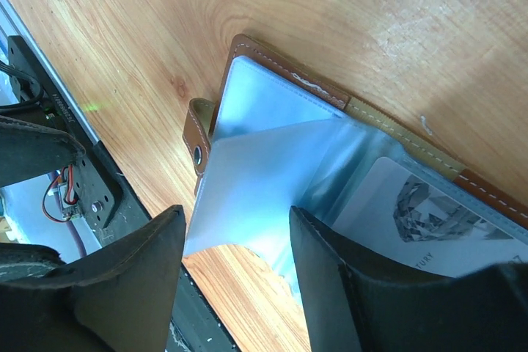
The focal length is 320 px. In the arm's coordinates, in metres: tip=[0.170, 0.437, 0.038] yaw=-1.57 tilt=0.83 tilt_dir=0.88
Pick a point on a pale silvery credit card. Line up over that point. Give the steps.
Pale silvery credit card: pixel (400, 218)
Going straight down, the gripper lands at: (228, 212)
Error right in the picture ~ 0.071 m
Error up in the picture ~ 0.017 m
Picture right, in the arm's axes = (cos(yaw), sin(yaw)) = (cos(-1.57), sin(-1.57)) = (0.001, -1.000)
Picture up, in the arm's axes = (-sin(yaw), cos(yaw)) = (1.000, 0.001)
Move = error right * picture right + error up * picture up = 0.071 * (0.001, -1.000) + 0.017 * (1.000, 0.001) = (0.017, -0.071) m
Goal = tip + move = (0.170, 0.437) + (0.017, -0.071) = (0.187, 0.366) m
Length of the move = sqrt(0.017**2 + (-0.071)**2) = 0.073 m
Lined up before the move (within 0.02 m)? 0.073 >= 0.02, so no
